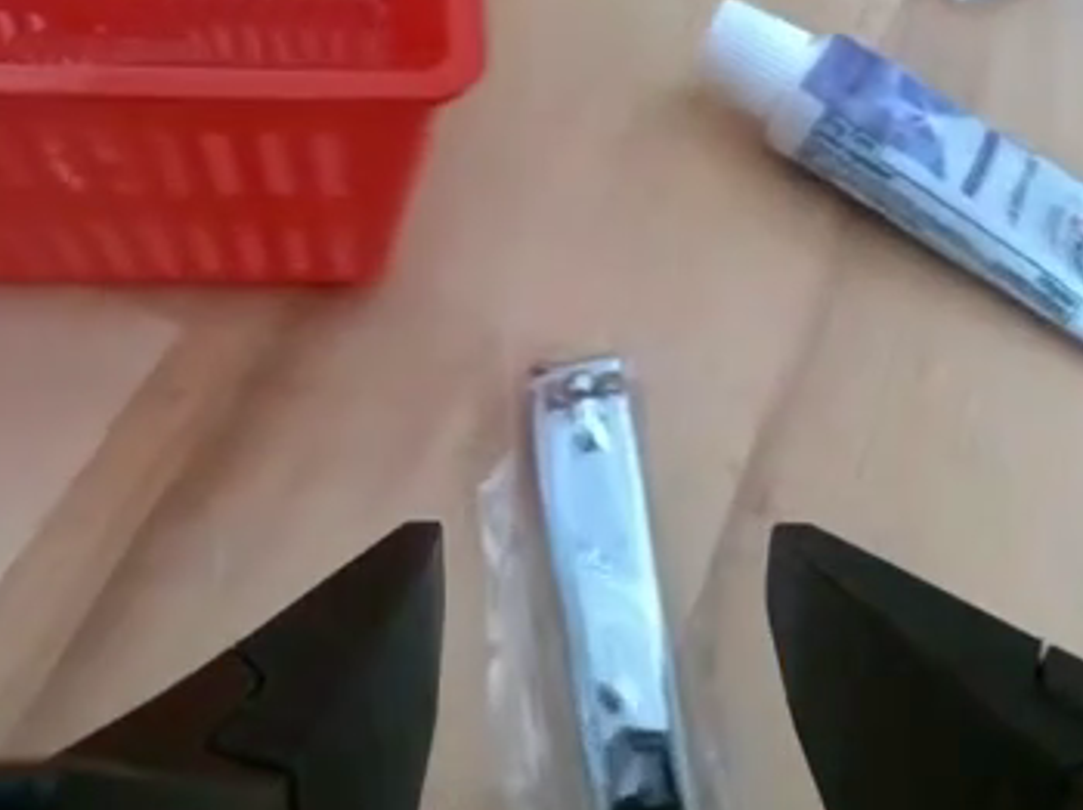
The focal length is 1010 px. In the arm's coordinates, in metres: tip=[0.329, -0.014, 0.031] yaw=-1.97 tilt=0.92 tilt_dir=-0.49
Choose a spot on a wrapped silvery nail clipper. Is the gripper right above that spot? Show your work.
Wrapped silvery nail clipper: pixel (589, 622)
Going straight down, the gripper lands at: (568, 671)
Gap right in the picture ≈ 0.003 m
Gap up in the picture ≈ 0.006 m
Picture right, in the arm's axes = (cos(yaw), sin(yaw)) = (cos(-1.97), sin(-1.97)) = (-0.389, -0.921)
Picture up, in the arm's axes = (-sin(yaw), cos(yaw)) = (0.921, -0.389)
Move = gap right × picture right + gap up × picture up = 0.003 × (-0.389, -0.921) + 0.006 × (0.921, -0.389) = (0.004, -0.005) m
Goal = tip + move = (0.329, -0.014) + (0.004, -0.005) = (0.333, -0.019) m
Length of the move = √(0.004² + (-0.005)²) = 0.006 m
Lined up (within 0.02 m)? 0.006 < 0.02, so yes
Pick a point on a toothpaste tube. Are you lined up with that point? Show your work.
Toothpaste tube: pixel (954, 171)
Going straight down, the gripper lands at: (568, 671)
Gap right in the picture ≈ 0.069 m
Gap up in the picture ≈ 0.087 m
Picture right, in the arm's axes = (cos(yaw), sin(yaw)) = (cos(-1.97), sin(-1.97)) = (-0.389, -0.921)
Picture up, in the arm's axes = (-sin(yaw), cos(yaw)) = (0.921, -0.389)
Move = gap right × picture right + gap up × picture up = 0.069 × (-0.389, -0.921) + 0.087 × (0.921, -0.389) = (0.053, -0.097) m
Goal = tip + move = (0.329, -0.014) + (0.053, -0.097) = (0.382, -0.111) m
Length of the move = √(0.053² + (-0.097)²) = 0.111 m
Lined up (within 0.02 m)? 0.111 ≥ 0.02, so no
